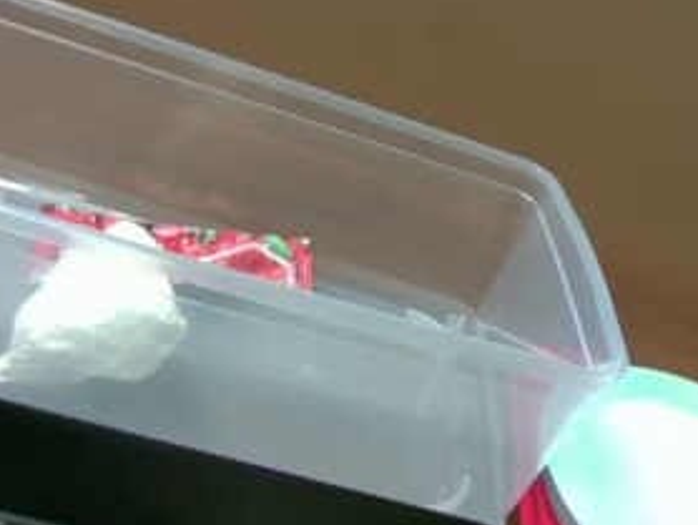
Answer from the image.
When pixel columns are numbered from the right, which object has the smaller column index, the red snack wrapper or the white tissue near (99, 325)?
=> the red snack wrapper
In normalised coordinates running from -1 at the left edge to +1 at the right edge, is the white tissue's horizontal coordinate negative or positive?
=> negative
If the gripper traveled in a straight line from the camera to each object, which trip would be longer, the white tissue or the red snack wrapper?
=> the red snack wrapper
